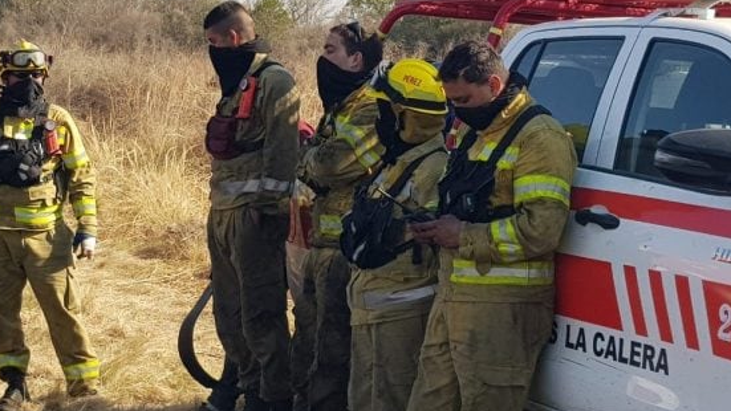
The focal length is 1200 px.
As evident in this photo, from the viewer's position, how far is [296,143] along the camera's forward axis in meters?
5.75

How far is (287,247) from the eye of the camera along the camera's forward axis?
223 inches

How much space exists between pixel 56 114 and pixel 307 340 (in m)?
2.05

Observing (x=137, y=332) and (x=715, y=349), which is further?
(x=137, y=332)

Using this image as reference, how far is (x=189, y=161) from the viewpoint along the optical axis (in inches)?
522

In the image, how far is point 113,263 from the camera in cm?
1031

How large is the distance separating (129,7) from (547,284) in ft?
83.0

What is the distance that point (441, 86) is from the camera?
181 inches

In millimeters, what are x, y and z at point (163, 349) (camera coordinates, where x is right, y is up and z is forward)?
(-1284, -917, 7606)

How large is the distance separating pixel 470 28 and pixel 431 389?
19979 millimetres

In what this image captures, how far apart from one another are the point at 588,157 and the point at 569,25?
0.70 metres

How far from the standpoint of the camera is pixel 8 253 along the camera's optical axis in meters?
6.41

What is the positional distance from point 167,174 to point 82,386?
5.97 metres

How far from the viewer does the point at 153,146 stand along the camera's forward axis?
13.4 m

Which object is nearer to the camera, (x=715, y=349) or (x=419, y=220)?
(x=715, y=349)

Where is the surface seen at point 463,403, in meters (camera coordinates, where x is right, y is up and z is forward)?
(0.34, -0.70, 4.23)

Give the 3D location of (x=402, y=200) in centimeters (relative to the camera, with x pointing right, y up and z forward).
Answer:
(14, 2, 461)

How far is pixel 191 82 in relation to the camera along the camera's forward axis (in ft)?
49.5

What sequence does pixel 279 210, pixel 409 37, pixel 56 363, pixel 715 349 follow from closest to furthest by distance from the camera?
pixel 715 349 < pixel 279 210 < pixel 56 363 < pixel 409 37

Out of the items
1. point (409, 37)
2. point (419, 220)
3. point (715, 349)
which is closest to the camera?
point (715, 349)

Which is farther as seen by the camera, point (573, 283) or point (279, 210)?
point (279, 210)

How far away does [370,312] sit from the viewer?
468 cm

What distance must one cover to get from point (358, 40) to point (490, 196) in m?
1.38
